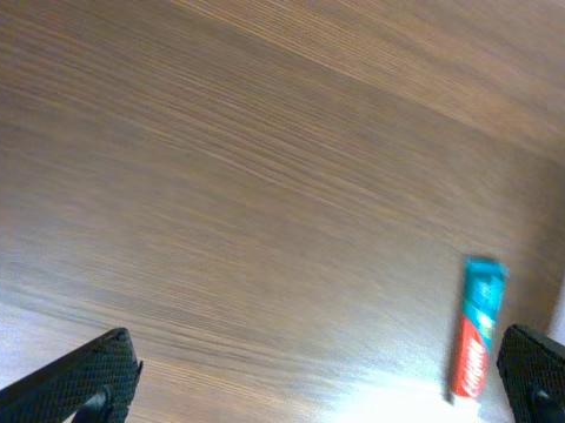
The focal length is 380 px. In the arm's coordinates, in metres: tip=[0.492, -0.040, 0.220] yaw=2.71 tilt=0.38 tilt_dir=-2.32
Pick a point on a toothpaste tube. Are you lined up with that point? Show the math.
Toothpaste tube: at (484, 270)
Where the gripper would land: (288, 226)
Gap right in the image ≈ 0.175 m
Gap up in the image ≈ -0.041 m
Image right, in the arm's axes = (cos(yaw), sin(yaw)) = (cos(2.71), sin(2.71)) = (-0.908, 0.418)
Image up, in the arm's axes = (-sin(yaw), cos(yaw)) = (-0.418, -0.908)
Move = gap right · image right + gap up · image up = 0.175 · (-0.908, 0.418) + (-0.041) · (-0.418, -0.908) = (-0.142, 0.110) m
New position = tip + move = (0.492, -0.040) + (-0.142, 0.110) = (0.350, 0.070) m
Length of the move = √((-0.142)² + 0.110²) = 0.180 m
Lined up (within 0.02 m)? 0.180 ≥ 0.02, so no
